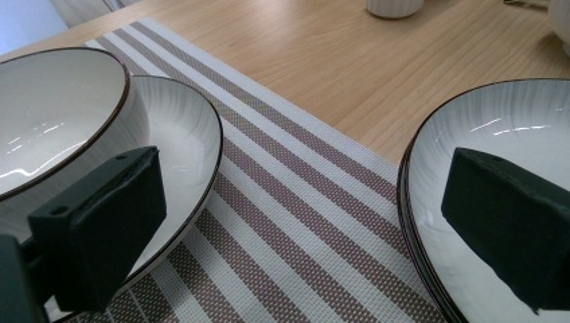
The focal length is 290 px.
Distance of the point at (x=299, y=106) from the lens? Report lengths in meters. Estimated at 0.233 meters.
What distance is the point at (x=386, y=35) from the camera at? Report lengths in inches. About 11.5 inches.
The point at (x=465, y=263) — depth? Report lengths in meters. About 0.129 meters.
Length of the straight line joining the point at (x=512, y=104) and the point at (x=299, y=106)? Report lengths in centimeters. Just about 13.9 centimeters.
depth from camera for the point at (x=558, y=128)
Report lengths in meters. That's 0.170 meters.
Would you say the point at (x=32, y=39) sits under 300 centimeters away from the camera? yes
